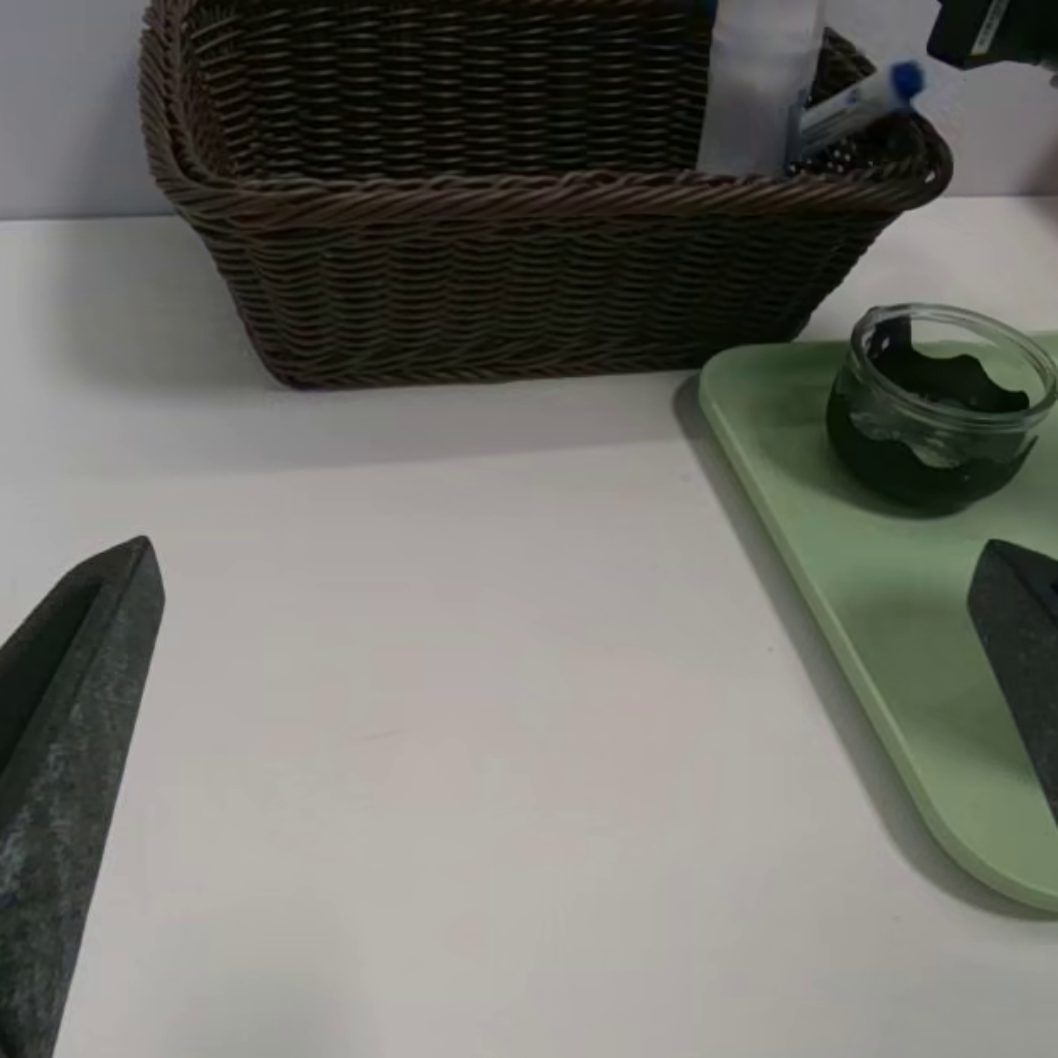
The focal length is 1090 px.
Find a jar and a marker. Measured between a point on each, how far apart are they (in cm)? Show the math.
Jar: at (945, 457), depth ≈ 37.7 cm
Marker: at (878, 98), depth ≈ 41.4 cm
Difference in the image plane ≈ 14.3 cm
Depth difference = 41.4 - 37.7 = 3.7 cm
Straight-line distance = √(difference in the image plane² + depth difference²) = √(14.3² + 3.7²) = 14.8 cm
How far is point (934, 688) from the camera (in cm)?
34.1
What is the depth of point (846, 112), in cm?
42.5
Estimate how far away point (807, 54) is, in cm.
39.1
